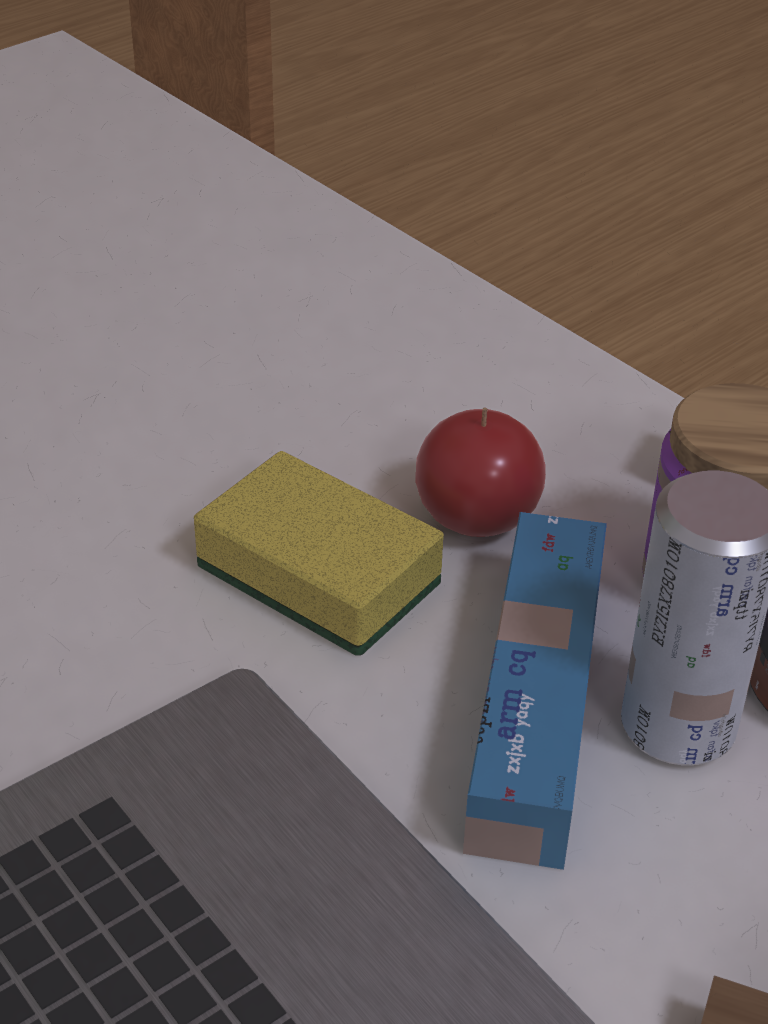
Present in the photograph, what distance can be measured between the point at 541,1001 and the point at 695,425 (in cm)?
27.6

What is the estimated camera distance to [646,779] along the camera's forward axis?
28.01 inches

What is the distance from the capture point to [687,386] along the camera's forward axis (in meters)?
2.258

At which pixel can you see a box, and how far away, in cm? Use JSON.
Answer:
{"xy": [536, 695], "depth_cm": 69.4}

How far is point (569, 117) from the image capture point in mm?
2879

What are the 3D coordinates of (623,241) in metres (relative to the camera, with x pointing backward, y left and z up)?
(-2.555, -0.383, 0.433)

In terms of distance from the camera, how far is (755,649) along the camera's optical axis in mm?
682

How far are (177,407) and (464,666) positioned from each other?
0.256 meters

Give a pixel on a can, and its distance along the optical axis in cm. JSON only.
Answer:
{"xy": [698, 617], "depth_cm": 65.4}

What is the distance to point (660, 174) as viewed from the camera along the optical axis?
2.724 meters

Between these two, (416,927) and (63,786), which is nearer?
(416,927)

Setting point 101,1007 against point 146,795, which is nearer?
point 101,1007

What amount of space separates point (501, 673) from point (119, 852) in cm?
18.1

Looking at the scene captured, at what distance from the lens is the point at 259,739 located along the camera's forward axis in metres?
0.710

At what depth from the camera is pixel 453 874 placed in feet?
2.200

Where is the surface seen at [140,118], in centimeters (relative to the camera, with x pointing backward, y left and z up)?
(-118.3, 18.0, 29.2)

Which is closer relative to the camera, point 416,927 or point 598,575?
point 416,927

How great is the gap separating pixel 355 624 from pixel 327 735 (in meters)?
0.056

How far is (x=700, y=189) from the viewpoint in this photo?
105.80 inches
